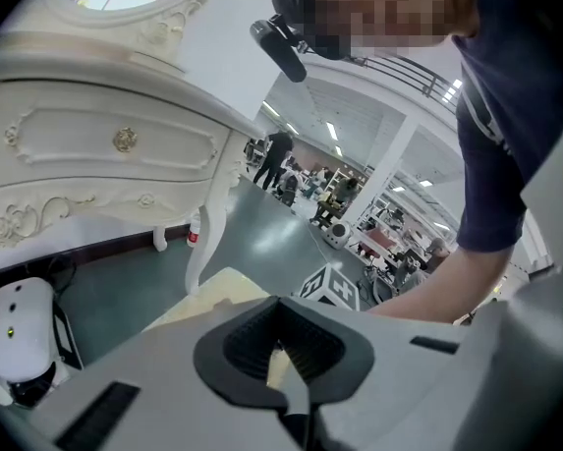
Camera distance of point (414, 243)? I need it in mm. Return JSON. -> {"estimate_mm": 1950}
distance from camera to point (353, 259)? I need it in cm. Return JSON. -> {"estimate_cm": 219.3}
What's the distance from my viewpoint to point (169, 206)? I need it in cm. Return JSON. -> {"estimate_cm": 24.1}
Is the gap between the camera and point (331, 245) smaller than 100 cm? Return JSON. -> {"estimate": false}
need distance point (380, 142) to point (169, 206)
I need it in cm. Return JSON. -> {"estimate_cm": 457.6}
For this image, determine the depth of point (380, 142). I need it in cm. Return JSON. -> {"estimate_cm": 314.7}
